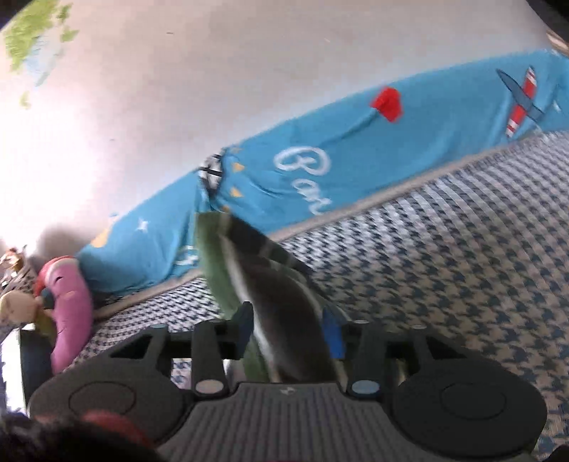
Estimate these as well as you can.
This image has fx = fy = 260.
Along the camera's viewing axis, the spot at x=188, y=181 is 18.6 inches out.
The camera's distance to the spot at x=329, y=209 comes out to 17.2 inches.
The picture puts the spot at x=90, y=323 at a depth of 19.9 inches.
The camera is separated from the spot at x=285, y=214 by 17.8 inches.
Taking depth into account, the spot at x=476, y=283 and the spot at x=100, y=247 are 29.8 inches apart.
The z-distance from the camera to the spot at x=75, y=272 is 21.4 inches.
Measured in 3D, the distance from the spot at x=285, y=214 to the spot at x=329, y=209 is 3.0 inches.
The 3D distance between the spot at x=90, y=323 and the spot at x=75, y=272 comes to 5.9 inches.
